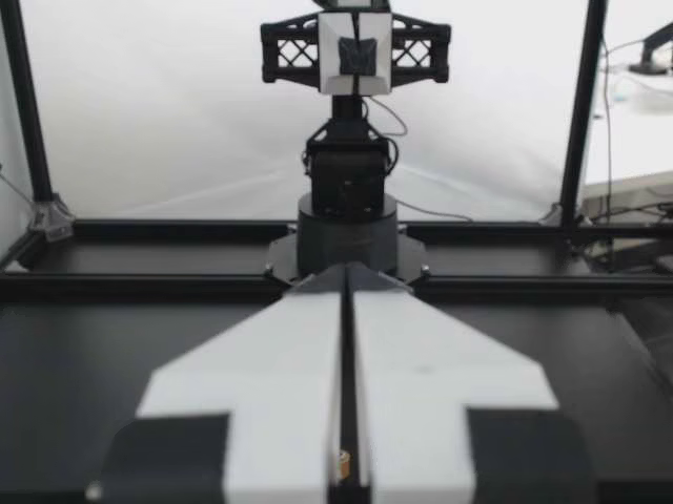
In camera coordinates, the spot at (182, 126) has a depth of 96 cm.
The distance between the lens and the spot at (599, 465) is 54 cm.
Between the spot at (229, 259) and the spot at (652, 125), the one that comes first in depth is the spot at (229, 259).
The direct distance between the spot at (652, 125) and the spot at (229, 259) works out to 100 cm.
